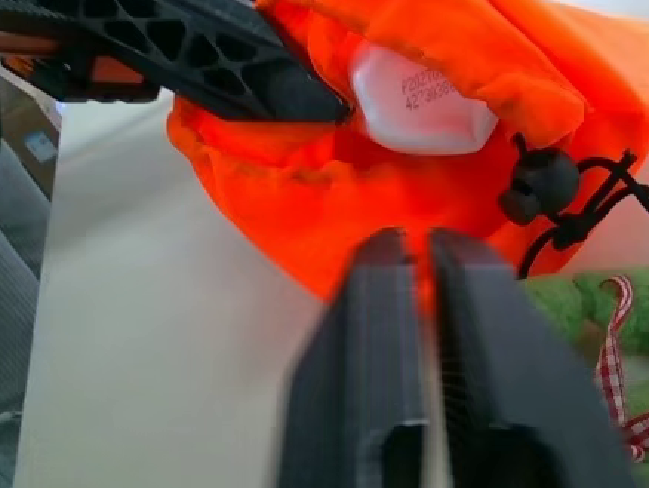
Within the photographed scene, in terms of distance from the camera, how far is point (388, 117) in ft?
0.449

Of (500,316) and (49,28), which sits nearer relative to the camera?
(500,316)

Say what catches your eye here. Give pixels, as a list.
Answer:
- black cord (608,206)

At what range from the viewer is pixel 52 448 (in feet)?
0.616

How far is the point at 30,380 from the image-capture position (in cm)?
21.2

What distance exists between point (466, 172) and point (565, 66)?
3.6 centimetres

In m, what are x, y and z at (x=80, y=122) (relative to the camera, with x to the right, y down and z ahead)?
(-0.137, -0.069, 0.334)

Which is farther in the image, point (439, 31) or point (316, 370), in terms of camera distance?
point (439, 31)

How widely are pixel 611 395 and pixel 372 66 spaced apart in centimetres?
9.1

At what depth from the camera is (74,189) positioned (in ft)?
0.948

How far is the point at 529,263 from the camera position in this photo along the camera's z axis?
155mm

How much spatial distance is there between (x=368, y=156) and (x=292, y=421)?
0.331 ft

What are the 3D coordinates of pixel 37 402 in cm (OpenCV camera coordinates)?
(-9.5, 5.3, 20.3)

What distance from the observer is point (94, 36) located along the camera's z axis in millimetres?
158

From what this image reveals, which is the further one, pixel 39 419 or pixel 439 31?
pixel 39 419

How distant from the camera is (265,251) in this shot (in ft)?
0.529

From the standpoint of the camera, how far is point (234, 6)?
143mm

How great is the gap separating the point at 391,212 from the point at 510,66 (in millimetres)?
51
